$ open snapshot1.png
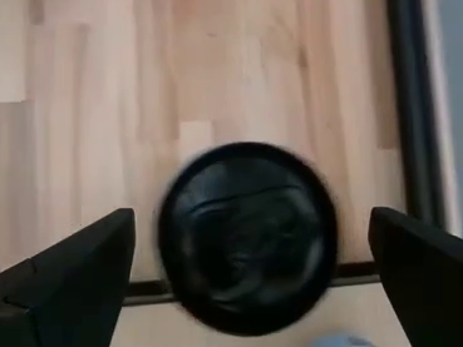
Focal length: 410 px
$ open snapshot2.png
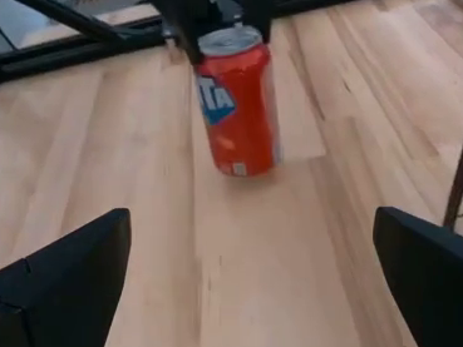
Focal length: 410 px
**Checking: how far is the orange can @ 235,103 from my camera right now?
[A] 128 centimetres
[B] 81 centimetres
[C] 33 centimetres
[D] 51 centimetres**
C

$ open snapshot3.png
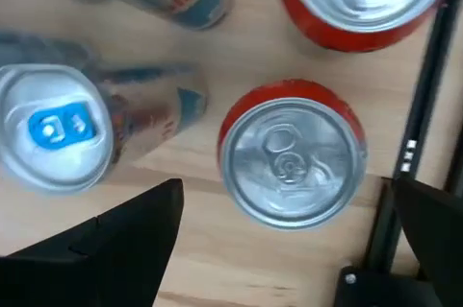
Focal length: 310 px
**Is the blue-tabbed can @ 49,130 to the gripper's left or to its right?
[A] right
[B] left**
B

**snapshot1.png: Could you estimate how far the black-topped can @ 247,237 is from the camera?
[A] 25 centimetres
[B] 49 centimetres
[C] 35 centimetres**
A

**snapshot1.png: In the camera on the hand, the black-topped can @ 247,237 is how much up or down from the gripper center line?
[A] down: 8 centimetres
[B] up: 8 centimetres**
A

